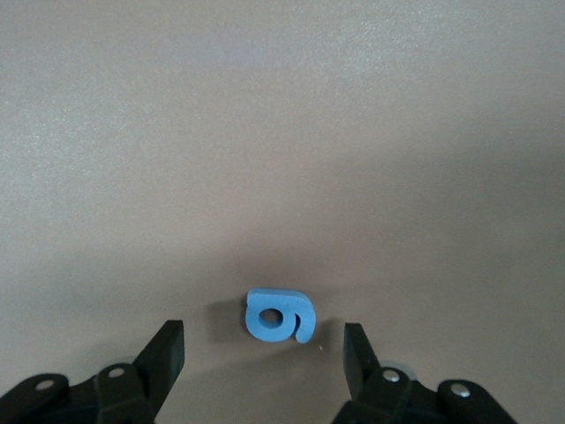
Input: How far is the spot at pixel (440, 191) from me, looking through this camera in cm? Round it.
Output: 16 centimetres.
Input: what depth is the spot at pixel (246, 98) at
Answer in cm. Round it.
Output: 15 centimetres.
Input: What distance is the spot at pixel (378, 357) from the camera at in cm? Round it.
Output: 17 centimetres.
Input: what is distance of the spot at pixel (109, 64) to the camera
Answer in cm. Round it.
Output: 14 centimetres.
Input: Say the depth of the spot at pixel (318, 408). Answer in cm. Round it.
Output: 17 centimetres.
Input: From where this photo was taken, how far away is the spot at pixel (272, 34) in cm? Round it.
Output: 14 centimetres.
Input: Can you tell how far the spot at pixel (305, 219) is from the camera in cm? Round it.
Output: 16 centimetres.
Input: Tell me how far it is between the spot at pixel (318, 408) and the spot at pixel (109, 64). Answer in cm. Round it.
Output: 19 centimetres.
